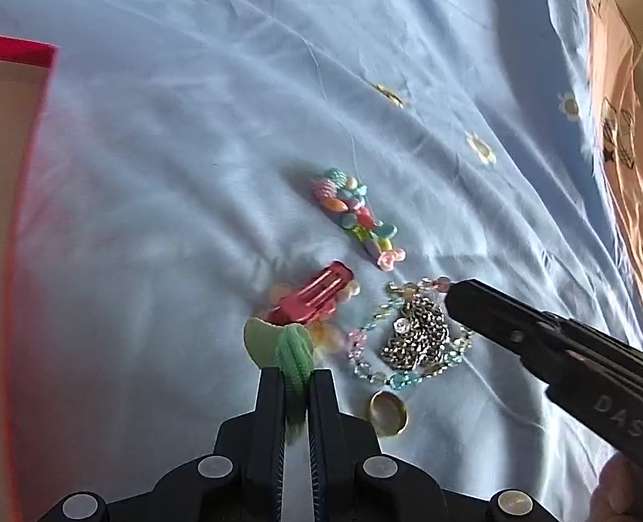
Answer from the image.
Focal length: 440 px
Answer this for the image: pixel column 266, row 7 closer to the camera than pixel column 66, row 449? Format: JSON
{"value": false}
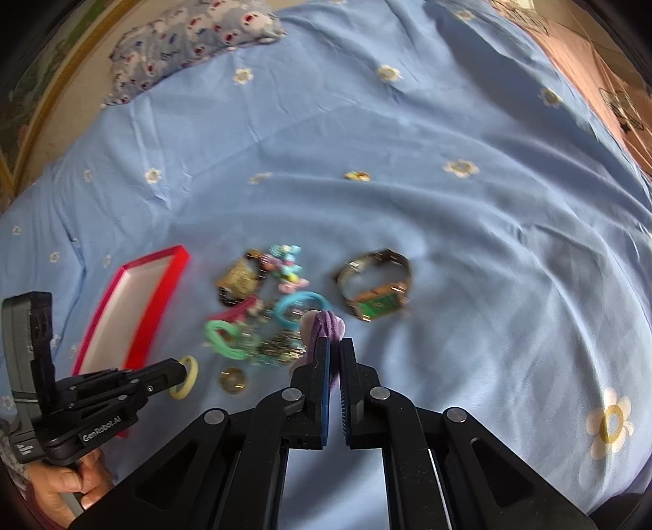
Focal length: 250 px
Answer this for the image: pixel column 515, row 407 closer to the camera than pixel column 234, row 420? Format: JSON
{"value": false}
